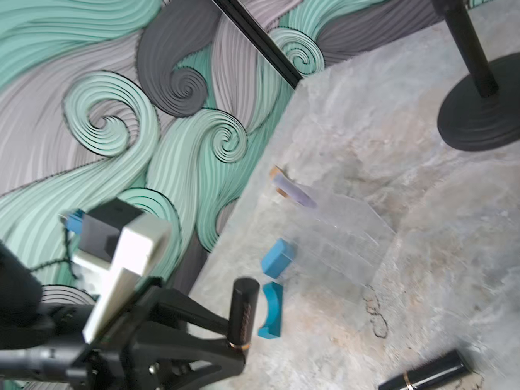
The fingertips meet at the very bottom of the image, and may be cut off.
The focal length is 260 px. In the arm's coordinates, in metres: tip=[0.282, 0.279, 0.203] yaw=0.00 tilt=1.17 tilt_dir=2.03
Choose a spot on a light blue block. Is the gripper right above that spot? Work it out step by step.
Light blue block: pixel (280, 256)
Spot straight below the gripper: (450, 381)
Gap right in the image ≈ -0.188 m
Gap up in the image ≈ 0.156 m
Image right, in the arm's axes = (cos(yaw), sin(yaw)) = (cos(0.00), sin(0.00)) = (1.000, 0.000)
Image up, in the arm's axes = (-sin(yaw), cos(yaw)) = (0.000, 1.000)
Move = gap right × image right + gap up × image up = -0.188 × (1.000, 0.000) + 0.156 × (0.000, 1.000) = (-0.188, 0.156) m
Goal = tip + move = (0.282, 0.279) + (-0.188, 0.156) = (0.094, 0.435) m
Length of the move = √((-0.188)² + 0.156²) = 0.244 m
Lined up (within 0.02 m)? 0.244 ≥ 0.02, so no
